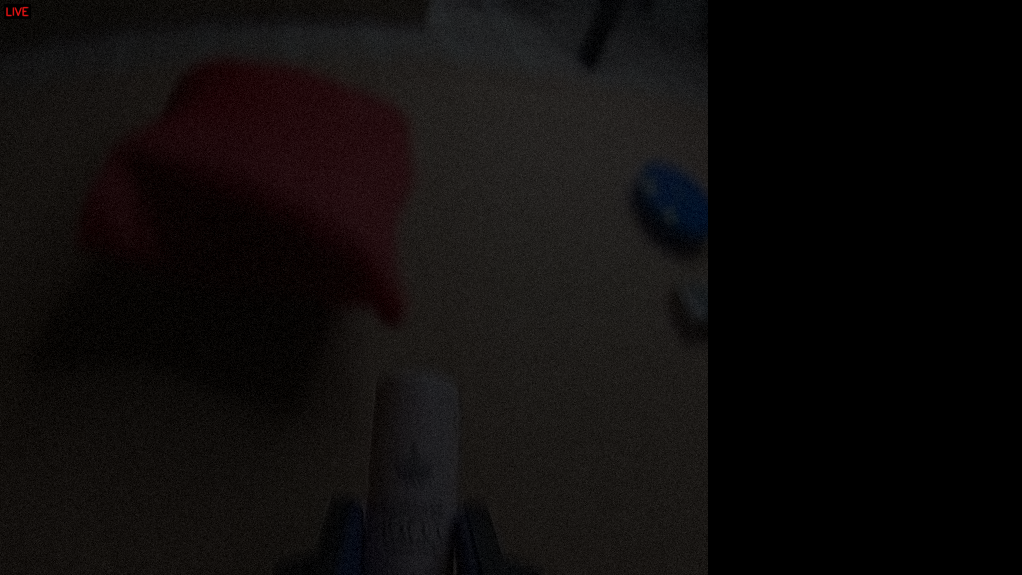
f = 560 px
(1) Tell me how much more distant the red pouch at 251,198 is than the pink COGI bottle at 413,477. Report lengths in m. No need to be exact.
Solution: 0.05 m farther.
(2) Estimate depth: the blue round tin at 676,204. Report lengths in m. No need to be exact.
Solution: That's 0.25 m.
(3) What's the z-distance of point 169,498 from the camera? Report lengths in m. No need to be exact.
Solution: Estimated at 0.16 m.
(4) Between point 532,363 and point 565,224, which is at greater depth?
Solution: Point 565,224, by depth.
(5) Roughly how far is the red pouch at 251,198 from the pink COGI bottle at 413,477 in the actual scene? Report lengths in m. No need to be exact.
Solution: ~0.10 m
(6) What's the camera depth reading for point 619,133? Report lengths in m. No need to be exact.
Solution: Looks like 0.30 m.
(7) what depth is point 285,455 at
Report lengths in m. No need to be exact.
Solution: Maybe 0.17 m.
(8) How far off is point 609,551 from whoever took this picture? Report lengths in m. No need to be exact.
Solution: Point 609,551 sits about 0.16 m away.
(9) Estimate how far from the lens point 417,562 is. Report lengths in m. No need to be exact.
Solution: 0.10 m or so.
